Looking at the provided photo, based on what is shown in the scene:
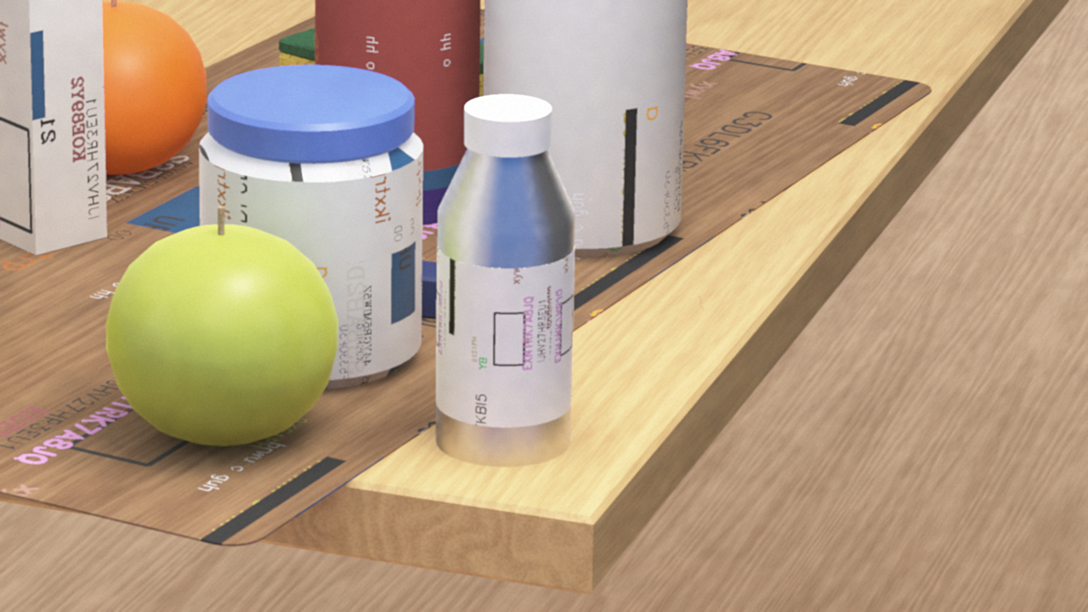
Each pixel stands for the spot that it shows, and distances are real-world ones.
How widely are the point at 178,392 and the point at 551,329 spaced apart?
0.429 feet

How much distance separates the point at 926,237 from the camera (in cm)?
385.2

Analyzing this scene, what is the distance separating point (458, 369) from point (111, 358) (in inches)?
4.78

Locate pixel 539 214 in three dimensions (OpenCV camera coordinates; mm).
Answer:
(-2, -31, 1410)

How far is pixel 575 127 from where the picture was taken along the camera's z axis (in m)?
1.61

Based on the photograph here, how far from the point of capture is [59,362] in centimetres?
152.1

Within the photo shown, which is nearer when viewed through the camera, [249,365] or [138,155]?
[249,365]

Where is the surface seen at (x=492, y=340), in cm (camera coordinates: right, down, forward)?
(-1.8, 1.2, 142.0)

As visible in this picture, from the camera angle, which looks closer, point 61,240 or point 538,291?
point 538,291

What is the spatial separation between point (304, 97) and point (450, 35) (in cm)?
16.8

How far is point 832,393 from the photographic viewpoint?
3.48m

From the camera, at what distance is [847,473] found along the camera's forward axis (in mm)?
3314

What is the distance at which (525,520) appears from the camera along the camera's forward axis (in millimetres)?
1404

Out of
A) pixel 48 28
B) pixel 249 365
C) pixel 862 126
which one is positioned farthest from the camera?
pixel 862 126

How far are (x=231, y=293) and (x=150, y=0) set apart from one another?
587 millimetres

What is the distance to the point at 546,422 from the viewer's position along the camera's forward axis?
1437 millimetres

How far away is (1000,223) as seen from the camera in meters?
3.89
